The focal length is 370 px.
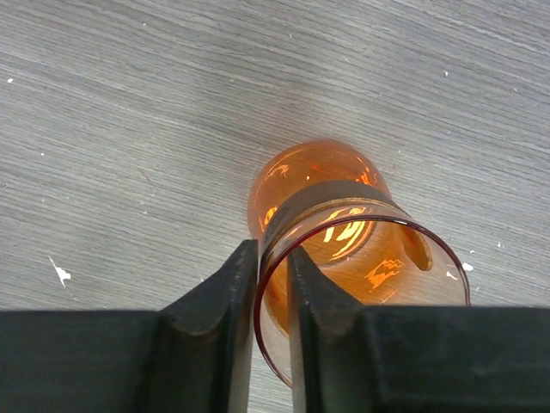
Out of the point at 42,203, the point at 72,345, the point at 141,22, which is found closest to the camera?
the point at 72,345

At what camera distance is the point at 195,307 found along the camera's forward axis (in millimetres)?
82

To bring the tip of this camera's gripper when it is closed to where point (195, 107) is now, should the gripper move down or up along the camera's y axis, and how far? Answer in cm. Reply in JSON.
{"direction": "up", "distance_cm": 7.9}

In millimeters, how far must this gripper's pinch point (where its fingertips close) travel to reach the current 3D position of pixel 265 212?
85

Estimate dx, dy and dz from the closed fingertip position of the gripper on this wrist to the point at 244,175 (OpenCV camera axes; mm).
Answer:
(-17, -39, 89)

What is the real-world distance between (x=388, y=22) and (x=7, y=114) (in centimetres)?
23.5

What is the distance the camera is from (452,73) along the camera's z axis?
8.78 inches

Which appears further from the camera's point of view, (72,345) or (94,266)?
(94,266)

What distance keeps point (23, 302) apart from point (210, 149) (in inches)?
6.87

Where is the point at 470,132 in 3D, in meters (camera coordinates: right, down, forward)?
(0.123, -0.046, 0.233)

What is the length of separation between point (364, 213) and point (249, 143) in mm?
120

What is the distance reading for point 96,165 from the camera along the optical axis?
23.4 cm

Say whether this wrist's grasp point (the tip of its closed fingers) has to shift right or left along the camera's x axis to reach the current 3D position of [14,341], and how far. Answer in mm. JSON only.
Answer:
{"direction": "left", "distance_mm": 21}

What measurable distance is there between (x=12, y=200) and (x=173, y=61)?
0.457ft

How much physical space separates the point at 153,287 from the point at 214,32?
0.560 feet

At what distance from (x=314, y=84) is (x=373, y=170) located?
0.064 m

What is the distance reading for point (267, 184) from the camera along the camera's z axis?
0.761 ft

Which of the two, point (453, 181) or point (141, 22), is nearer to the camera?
point (141, 22)

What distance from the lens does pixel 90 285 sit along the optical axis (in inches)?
10.13

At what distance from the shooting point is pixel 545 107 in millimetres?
229

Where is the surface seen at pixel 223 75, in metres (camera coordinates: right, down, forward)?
(-0.031, -0.078, 0.221)

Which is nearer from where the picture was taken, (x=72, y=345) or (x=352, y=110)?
(x=72, y=345)

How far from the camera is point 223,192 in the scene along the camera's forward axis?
241 millimetres

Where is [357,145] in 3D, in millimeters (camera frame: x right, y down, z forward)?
(52, -38, 234)

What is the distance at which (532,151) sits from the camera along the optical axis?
23.7 centimetres

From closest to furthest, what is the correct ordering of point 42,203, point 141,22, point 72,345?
1. point 72,345
2. point 141,22
3. point 42,203

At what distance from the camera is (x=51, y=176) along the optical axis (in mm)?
236
